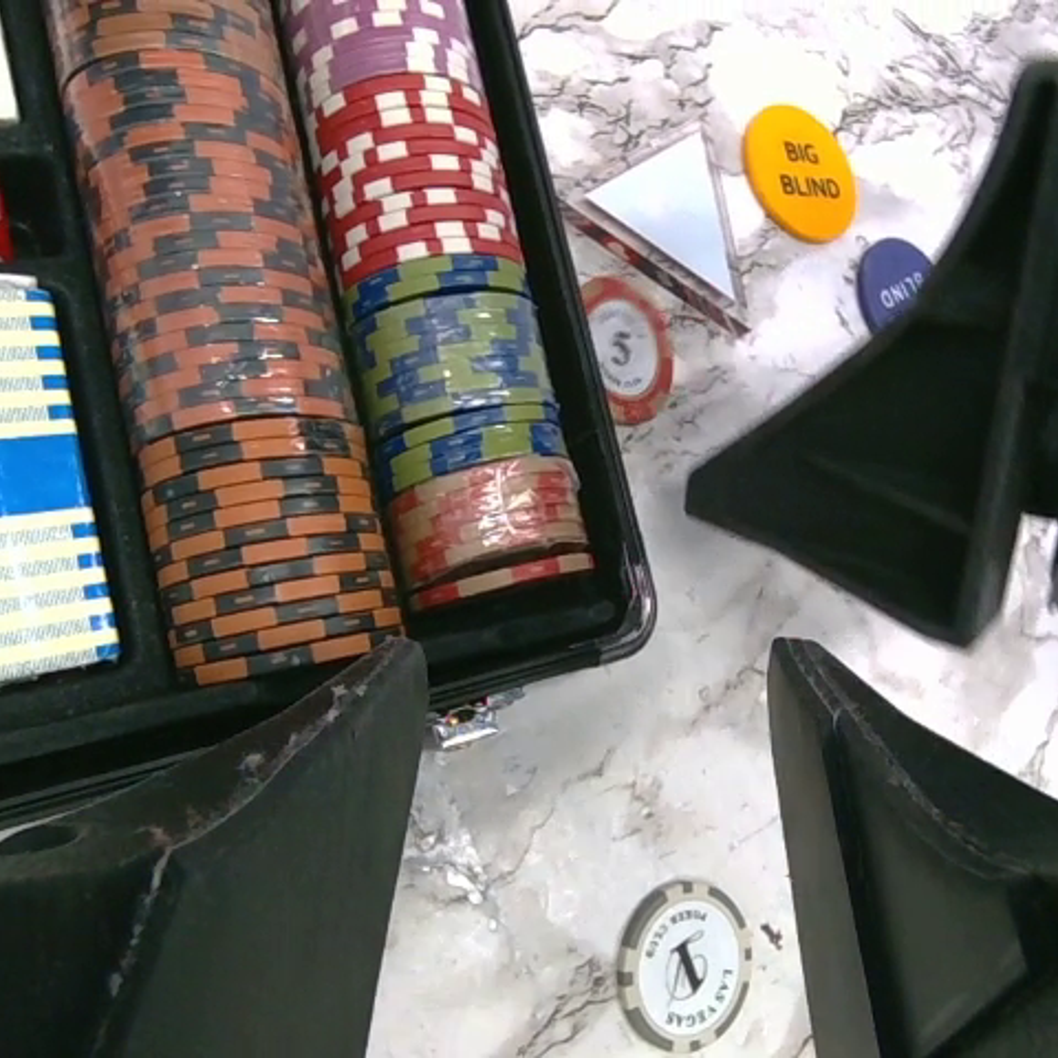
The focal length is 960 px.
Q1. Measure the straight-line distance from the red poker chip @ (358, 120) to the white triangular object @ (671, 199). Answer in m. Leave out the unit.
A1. 0.11

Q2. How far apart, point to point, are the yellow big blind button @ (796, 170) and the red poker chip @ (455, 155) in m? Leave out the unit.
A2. 0.16

